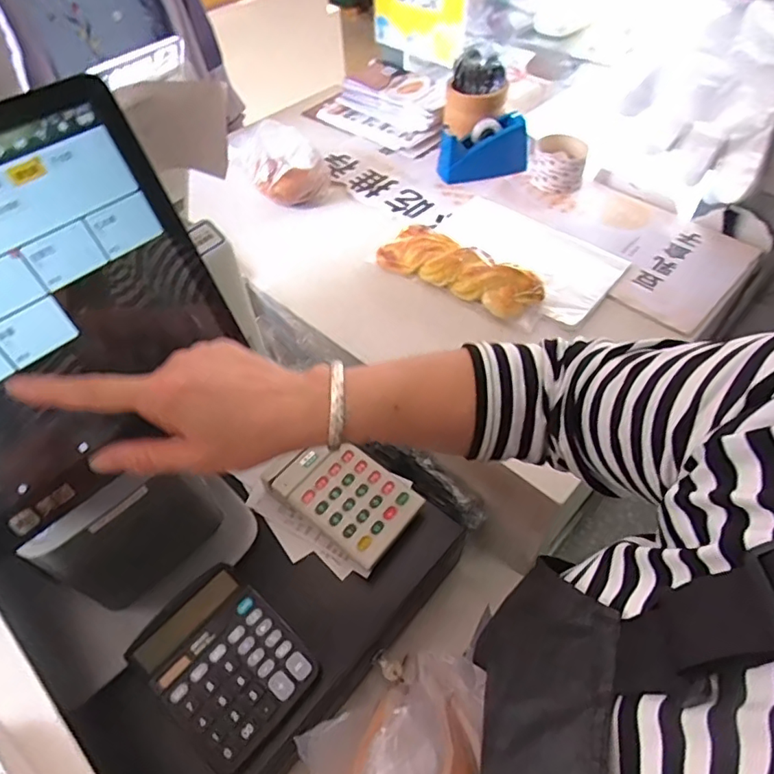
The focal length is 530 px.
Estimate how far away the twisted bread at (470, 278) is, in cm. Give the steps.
Edges: (388, 242), (537, 305)
True size ≈ 21.1 cm
Size in the image = √((537 − 388)² + (305 − 242)²) = 162 px
Distance = focal length × true size / size in the image = 530 × 21.1 / 162 = 69.0 cm
